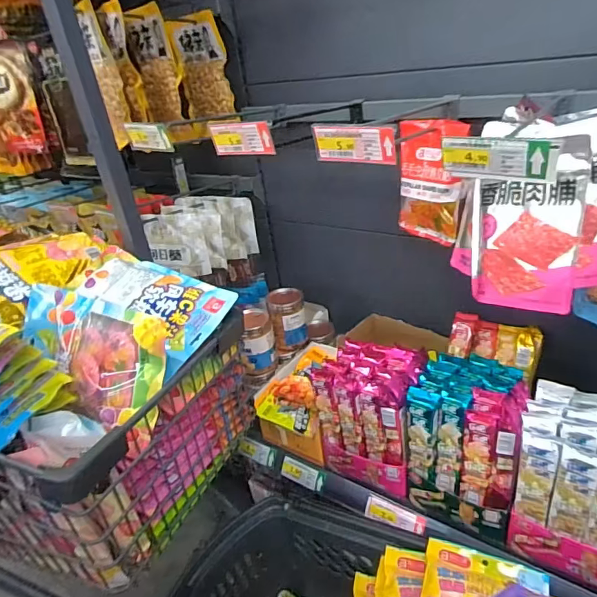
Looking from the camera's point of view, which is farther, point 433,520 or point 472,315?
point 472,315

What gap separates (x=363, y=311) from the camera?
1105 mm

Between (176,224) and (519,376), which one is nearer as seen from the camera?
(519,376)

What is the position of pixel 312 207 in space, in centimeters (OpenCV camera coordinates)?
(3.5, -21.5, 104.9)

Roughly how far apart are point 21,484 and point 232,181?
0.742 metres

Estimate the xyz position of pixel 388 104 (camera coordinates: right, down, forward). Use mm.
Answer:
(158, -340, 775)

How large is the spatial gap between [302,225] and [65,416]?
0.672 meters

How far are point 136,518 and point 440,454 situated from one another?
1.423 ft

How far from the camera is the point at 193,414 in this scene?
66.1cm

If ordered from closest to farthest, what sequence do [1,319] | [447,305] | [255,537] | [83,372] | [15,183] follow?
[83,372] → [1,319] → [255,537] → [447,305] → [15,183]

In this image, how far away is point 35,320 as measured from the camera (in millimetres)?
668

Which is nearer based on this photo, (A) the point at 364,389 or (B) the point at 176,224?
(A) the point at 364,389

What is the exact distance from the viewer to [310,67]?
90.0 centimetres

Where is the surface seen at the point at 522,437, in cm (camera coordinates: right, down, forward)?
(28.9, 17.8, 56.3)

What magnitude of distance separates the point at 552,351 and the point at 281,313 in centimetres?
52.2

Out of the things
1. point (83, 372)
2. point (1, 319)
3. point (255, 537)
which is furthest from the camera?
point (255, 537)

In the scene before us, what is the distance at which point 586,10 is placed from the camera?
656 mm

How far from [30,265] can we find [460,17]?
0.803 metres

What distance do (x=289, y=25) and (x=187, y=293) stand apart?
0.570 m

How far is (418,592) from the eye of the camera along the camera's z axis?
0.596 meters

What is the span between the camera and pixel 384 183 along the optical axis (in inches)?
36.40

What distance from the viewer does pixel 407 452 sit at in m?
0.689

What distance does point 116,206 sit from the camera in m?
0.755
